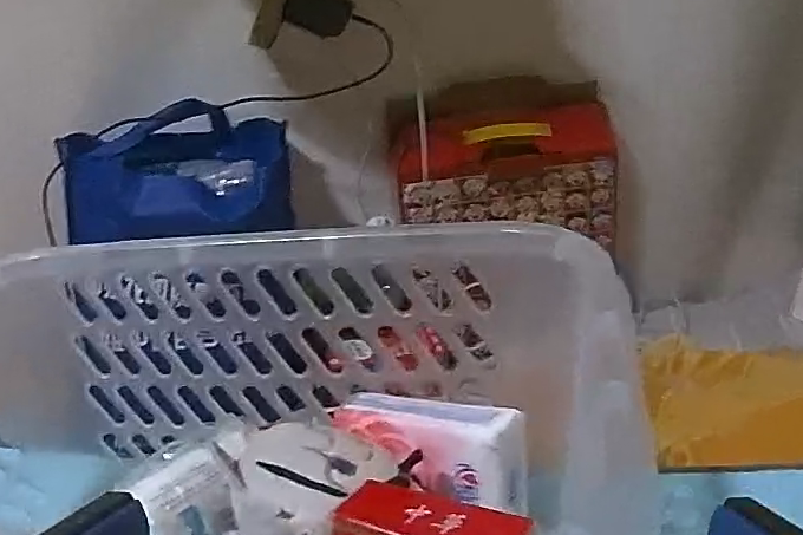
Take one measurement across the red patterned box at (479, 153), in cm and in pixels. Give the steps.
Physical size ~ 27.5 cm
Edge pixels: (388, 143), (618, 169)
Size in the image = sqrt((618 - 388)**2 + (169 - 143)**2) = 231 px
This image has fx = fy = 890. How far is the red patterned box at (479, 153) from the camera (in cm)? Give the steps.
Depth = focal length * physical size / size in the image = 890 * 27.5 / 231 = 106.0 cm
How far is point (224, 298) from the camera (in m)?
0.375
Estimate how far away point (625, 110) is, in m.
1.067
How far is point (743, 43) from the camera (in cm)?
104.7
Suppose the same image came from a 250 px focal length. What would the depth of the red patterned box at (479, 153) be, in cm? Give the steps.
Depth = focal length * physical size / size in the image = 250 * 27.5 / 231 = 29.8 cm
